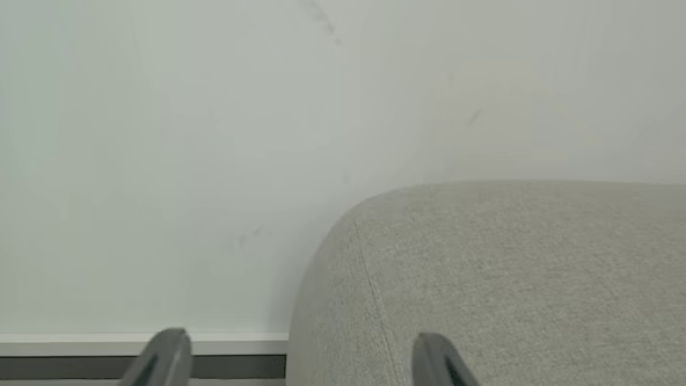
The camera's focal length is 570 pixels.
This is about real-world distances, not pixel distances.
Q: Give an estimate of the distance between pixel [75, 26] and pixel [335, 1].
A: approx 0.223 meters
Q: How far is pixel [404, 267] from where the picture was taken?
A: Close to 0.351 meters.
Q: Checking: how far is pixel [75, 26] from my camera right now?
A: Roughly 0.502 meters from the viewpoint.
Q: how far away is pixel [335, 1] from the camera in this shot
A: It's roughly 0.525 meters from the lens.
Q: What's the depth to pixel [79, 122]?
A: 0.535 meters from the camera.
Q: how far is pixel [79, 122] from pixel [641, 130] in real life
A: Estimated: 0.557 meters.
